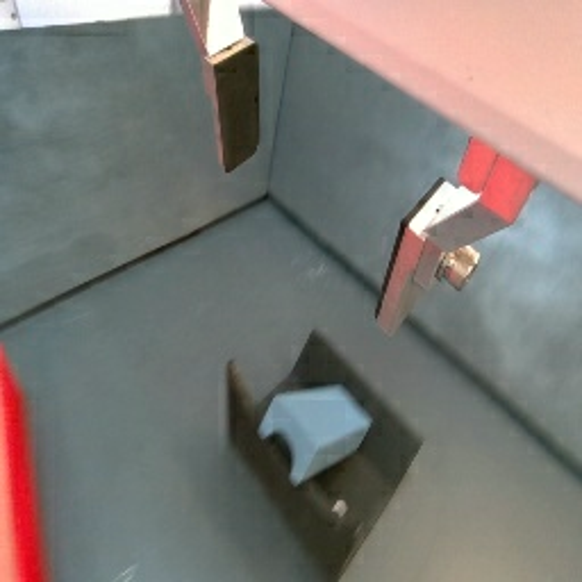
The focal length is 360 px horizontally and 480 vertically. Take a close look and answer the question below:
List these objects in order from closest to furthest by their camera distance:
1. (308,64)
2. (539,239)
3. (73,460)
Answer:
1. (73,460)
2. (539,239)
3. (308,64)

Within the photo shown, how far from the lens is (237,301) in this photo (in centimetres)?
40.4

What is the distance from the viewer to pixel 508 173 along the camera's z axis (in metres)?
0.088

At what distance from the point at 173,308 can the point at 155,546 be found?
186 mm

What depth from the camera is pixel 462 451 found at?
0.322 meters

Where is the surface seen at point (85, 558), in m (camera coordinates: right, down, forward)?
(-0.137, 0.137, 0.243)

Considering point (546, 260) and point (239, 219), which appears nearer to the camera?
point (546, 260)

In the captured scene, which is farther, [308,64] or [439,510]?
[308,64]

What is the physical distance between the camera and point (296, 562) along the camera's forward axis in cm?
25.5

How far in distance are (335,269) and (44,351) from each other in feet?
1.060

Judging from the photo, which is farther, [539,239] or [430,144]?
[430,144]

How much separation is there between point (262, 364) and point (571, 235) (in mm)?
323

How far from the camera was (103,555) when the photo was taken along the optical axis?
245mm

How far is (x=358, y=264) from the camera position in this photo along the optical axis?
44.4cm

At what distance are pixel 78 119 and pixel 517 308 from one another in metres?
0.490

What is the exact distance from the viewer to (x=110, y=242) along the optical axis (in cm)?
40.0

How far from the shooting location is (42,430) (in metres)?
0.292

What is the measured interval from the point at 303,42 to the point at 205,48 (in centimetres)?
48.6

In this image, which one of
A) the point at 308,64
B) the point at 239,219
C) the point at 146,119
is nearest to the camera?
the point at 146,119

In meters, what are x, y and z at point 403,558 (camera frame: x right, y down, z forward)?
(0.089, 0.149, 0.264)

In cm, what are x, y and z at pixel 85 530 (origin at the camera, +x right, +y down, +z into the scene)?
(-14.3, 12.8, 25.2)

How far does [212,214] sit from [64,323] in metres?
0.200

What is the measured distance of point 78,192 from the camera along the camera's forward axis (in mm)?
385
